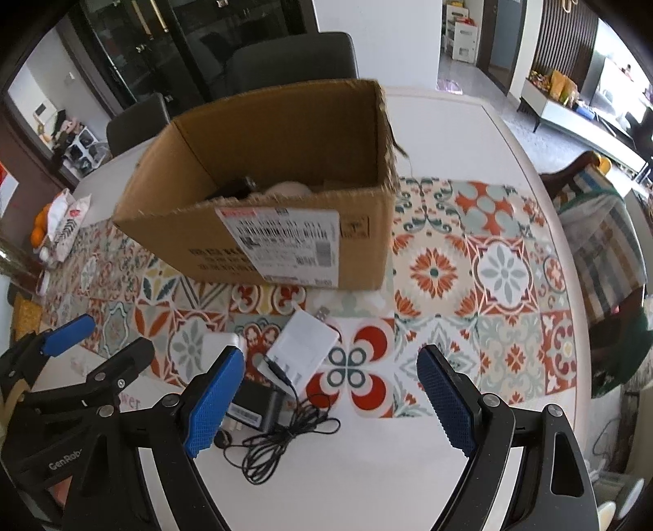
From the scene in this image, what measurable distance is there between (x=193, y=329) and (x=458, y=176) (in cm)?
40.5

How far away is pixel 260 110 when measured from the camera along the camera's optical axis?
20.4 centimetres

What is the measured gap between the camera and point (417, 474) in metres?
0.181

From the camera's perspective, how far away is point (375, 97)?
0.182 meters

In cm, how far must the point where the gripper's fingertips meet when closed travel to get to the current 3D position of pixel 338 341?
11.7

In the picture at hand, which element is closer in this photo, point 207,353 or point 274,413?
point 274,413

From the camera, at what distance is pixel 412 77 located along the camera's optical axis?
960 mm

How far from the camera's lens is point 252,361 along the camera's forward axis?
247mm

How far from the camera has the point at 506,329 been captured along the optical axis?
0.721ft

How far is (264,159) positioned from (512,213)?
33.3 cm

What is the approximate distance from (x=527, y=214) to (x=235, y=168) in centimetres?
40.4

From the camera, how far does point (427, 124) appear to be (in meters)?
0.354

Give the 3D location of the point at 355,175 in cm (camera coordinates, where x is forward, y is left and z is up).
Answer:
(28.4, -3.0, 12.8)

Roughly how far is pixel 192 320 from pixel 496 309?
0.353 metres

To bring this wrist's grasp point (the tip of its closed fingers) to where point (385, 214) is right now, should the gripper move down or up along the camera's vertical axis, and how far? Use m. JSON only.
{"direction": "up", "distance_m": 0.073}

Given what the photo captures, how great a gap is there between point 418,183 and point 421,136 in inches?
4.60

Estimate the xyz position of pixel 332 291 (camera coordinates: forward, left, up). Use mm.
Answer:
(264, -2, -10)

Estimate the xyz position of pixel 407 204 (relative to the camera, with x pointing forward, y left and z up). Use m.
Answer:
(0.293, -0.096, 0.095)

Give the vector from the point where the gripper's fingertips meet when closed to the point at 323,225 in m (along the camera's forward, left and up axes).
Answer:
(0.017, 0.005, 0.069)

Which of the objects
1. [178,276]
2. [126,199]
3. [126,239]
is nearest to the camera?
[126,199]

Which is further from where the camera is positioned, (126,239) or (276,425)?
(126,239)

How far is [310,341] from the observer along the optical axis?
23.1cm

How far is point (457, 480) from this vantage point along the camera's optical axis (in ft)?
0.557

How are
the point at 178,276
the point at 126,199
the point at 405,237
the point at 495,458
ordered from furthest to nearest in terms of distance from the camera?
1. the point at 178,276
2. the point at 405,237
3. the point at 126,199
4. the point at 495,458

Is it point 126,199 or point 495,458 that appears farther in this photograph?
point 126,199

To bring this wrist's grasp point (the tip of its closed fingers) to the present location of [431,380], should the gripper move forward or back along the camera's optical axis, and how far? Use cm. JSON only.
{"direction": "back", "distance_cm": 3.1}
